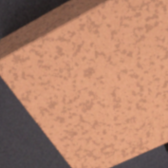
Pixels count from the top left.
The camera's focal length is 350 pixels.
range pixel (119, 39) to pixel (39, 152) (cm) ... 12.7
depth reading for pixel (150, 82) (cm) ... 20.8
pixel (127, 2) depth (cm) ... 18.4
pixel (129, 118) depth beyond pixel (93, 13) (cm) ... 3.4
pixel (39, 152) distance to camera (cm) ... 27.6
